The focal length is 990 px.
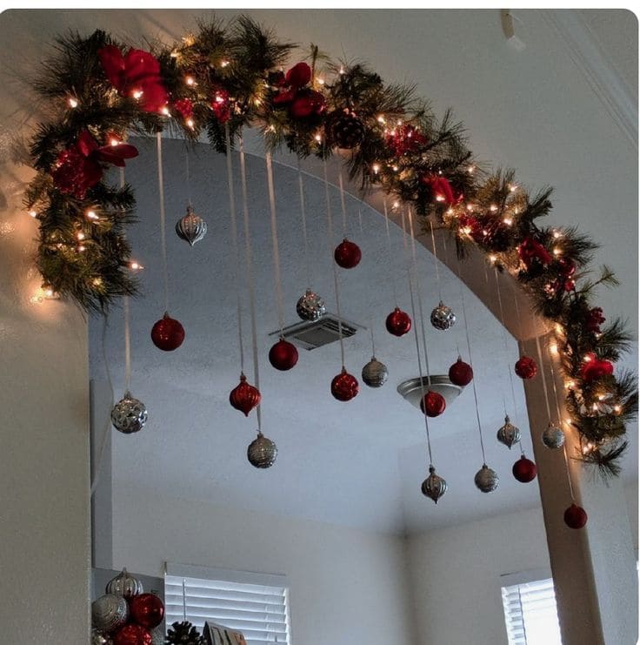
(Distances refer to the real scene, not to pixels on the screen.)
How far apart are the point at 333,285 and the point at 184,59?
2196mm

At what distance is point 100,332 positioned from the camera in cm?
363

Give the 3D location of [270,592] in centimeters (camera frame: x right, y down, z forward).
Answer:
(-27, 144, 527)

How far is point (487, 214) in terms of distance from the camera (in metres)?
2.20

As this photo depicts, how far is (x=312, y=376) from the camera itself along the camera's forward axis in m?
4.64

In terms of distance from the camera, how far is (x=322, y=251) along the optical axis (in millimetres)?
3432

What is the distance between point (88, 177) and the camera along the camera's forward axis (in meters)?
1.25

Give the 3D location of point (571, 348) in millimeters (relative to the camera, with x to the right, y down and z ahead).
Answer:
(631, 65, 2473)

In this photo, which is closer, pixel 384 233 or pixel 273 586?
pixel 384 233

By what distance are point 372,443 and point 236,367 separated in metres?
1.56

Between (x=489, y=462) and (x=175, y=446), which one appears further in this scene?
(x=489, y=462)

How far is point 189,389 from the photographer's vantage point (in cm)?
466

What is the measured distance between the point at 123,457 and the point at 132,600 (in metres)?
3.42

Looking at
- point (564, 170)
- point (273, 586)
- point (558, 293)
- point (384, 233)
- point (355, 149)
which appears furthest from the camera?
point (273, 586)

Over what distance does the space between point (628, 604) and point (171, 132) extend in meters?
1.75

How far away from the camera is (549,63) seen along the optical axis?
9.00ft

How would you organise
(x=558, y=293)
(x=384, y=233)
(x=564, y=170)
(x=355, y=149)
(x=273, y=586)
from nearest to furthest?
(x=355, y=149), (x=558, y=293), (x=564, y=170), (x=384, y=233), (x=273, y=586)

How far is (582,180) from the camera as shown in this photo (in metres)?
2.96

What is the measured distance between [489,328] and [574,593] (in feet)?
6.55

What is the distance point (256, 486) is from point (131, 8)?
3.97 m

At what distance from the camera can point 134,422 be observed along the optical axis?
1.28 meters

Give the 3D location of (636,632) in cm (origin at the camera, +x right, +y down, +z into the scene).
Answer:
(80, 78, 249)

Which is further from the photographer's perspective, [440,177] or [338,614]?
[338,614]
